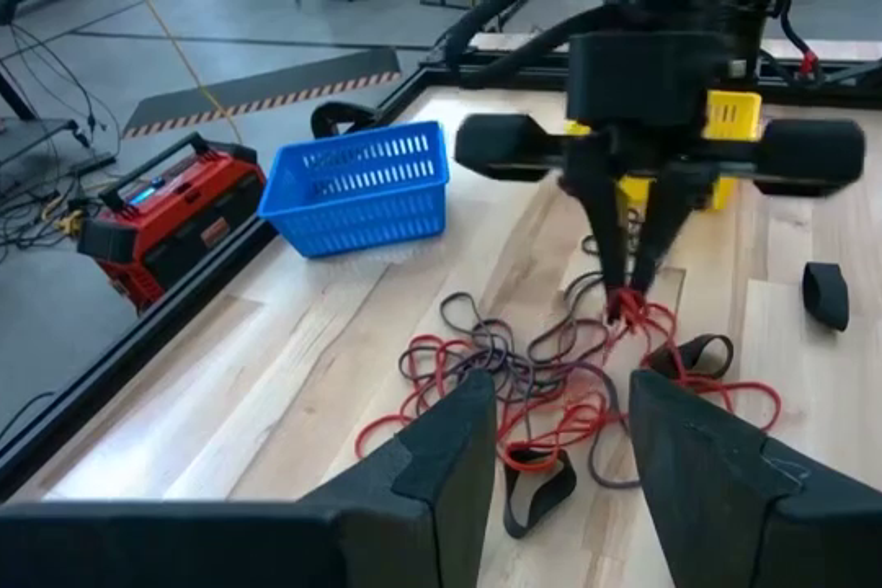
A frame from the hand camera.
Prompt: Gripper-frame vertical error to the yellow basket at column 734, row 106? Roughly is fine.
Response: It's 6 centimeters up.

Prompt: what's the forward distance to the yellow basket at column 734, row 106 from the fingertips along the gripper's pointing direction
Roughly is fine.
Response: 40 centimeters along the approach axis.

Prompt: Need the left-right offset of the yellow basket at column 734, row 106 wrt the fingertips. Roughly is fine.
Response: Maybe 18 centimeters to the right.

